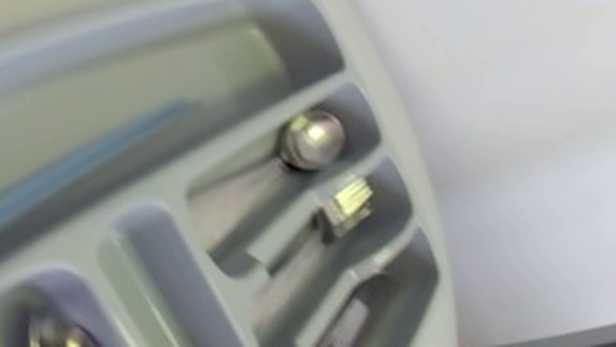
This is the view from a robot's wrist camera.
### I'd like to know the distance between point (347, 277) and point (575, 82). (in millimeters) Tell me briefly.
They're about 460 mm apart.

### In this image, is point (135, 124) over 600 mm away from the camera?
no

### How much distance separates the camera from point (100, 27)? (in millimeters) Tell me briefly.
210 mm or so.

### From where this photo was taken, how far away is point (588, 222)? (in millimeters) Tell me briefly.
Estimated at 677 mm.

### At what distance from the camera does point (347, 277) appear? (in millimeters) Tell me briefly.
352 mm or so.

